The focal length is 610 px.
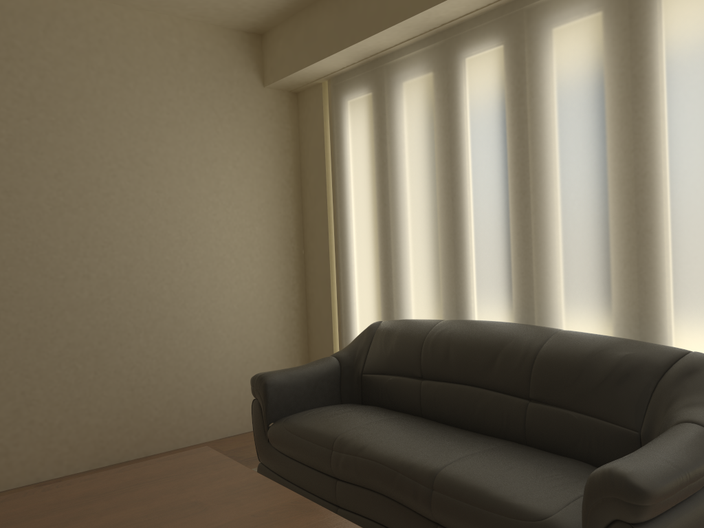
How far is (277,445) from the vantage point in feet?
10.7

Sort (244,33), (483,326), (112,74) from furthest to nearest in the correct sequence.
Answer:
(244,33), (112,74), (483,326)

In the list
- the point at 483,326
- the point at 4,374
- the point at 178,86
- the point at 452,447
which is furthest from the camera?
the point at 178,86

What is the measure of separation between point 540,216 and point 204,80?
2614 mm

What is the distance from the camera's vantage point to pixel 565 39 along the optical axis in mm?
2958

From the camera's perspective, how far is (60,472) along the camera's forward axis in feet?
12.4

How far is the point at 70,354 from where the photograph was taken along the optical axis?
12.5 ft

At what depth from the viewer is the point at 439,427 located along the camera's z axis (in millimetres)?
2897

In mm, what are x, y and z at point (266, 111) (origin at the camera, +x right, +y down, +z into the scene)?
(-658, -1171, 4686)

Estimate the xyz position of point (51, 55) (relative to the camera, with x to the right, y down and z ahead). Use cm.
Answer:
(-185, -129, 376)

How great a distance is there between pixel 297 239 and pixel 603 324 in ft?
8.53

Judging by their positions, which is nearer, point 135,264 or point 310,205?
point 135,264

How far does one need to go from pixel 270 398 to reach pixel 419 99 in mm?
1998

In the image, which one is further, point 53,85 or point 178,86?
point 178,86

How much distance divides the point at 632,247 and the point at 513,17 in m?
1.36

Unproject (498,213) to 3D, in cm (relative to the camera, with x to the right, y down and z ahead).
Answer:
(80, -28, 332)

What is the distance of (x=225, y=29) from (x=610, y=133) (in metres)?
2.93

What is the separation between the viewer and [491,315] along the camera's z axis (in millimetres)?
3390

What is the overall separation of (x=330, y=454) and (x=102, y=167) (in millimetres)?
2394

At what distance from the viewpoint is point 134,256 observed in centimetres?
406

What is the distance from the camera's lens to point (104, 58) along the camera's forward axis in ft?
13.0

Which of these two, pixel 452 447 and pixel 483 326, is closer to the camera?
pixel 452 447

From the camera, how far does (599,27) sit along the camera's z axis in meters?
2.82
